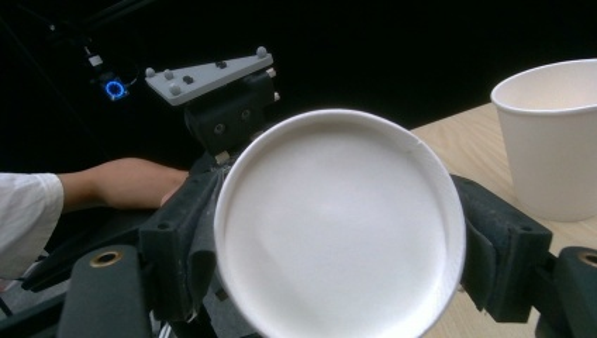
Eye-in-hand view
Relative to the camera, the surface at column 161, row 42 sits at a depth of 34.9 inches.
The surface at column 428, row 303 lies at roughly 3.0 inches from the camera.
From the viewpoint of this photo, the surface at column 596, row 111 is 7.5 inches away.
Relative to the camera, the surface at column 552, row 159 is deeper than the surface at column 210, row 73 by 1.9 inches.
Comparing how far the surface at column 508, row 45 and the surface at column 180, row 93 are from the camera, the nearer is the surface at column 180, row 93.
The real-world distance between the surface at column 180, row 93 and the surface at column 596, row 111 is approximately 9.9 inches.
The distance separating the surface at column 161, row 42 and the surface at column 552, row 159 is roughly 37.7 inches.
